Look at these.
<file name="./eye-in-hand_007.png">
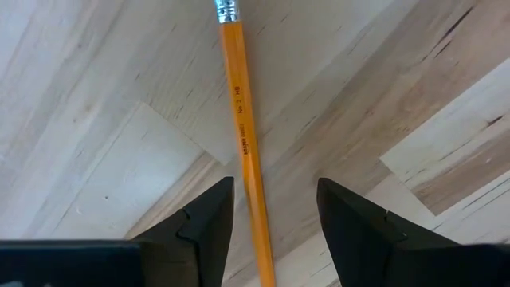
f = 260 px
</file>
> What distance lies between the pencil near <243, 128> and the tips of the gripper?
The pencil near <243, 128> lies roughly 3.1 cm from the fingertips.
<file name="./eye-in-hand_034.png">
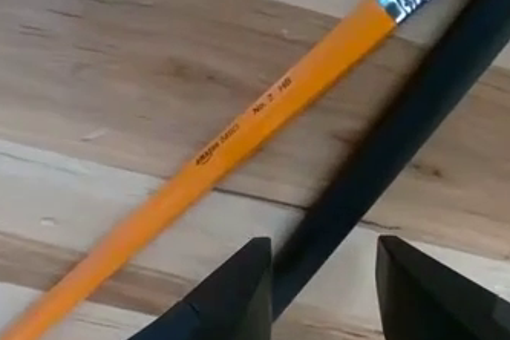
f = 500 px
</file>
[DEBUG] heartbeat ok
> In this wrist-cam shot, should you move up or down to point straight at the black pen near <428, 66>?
Pointing the TCP at the black pen near <428, 66> means moving it in the image up.
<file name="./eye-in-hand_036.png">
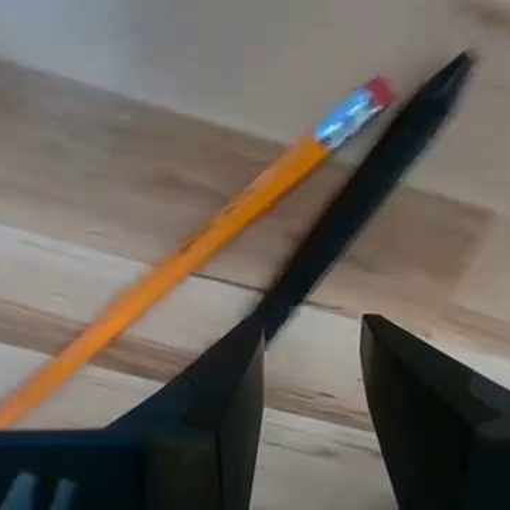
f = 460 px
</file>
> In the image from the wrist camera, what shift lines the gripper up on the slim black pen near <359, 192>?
Aiming the tool tip at the slim black pen near <359, 192> without moving forward requires 1.0 cm to the right and 3.0 cm up.
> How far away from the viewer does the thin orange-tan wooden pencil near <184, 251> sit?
The thin orange-tan wooden pencil near <184, 251> appears at a camera distance of 12.7 cm.
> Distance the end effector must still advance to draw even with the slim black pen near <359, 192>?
The forward distance from the fingertips along the gripper's pointing direction to the slim black pen near <359, 192> is 1.8 cm.
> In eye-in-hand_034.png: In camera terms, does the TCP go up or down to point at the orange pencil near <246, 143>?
In the gripper's camera frame, the direction toward the orange pencil near <246, 143> is up.
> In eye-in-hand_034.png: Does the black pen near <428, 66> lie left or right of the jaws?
To center on the black pen near <428, 66>, the arm must translate right.
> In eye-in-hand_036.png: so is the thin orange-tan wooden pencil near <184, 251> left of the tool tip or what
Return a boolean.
true
